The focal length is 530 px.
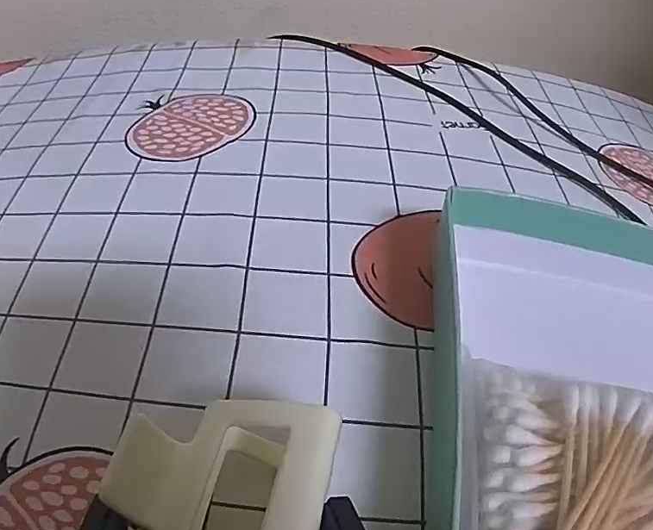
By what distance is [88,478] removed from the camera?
0.424 ft

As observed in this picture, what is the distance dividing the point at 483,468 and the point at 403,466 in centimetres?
3.0

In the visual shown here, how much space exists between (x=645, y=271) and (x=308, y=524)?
16.9cm

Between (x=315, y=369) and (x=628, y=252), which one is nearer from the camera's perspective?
(x=315, y=369)

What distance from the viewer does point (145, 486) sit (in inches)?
4.03

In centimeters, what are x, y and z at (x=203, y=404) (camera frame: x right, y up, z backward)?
(-3.6, -4.1, -15.0)

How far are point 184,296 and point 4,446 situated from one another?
0.08 m

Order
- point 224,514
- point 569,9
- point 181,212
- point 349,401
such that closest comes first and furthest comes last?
point 224,514, point 349,401, point 181,212, point 569,9

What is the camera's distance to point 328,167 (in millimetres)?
240

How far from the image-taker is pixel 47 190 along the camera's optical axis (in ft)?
0.73

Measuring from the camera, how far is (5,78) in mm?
320

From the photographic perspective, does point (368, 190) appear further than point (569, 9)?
No

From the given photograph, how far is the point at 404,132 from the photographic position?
0.879 feet

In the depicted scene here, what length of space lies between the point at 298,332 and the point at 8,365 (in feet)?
0.33

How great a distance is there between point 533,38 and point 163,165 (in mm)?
307

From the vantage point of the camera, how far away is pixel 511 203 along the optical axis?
0.594 feet

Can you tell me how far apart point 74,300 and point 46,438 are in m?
0.06

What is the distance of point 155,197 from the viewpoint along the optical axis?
0.721 feet

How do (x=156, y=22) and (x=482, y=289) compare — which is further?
(x=156, y=22)

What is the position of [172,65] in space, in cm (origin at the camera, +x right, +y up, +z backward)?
(-9.3, 13.3, -31.9)

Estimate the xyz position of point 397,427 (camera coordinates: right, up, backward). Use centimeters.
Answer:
(2.2, -4.7, -15.0)

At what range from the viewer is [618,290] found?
0.19 m

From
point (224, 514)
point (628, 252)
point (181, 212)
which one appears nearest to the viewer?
point (224, 514)
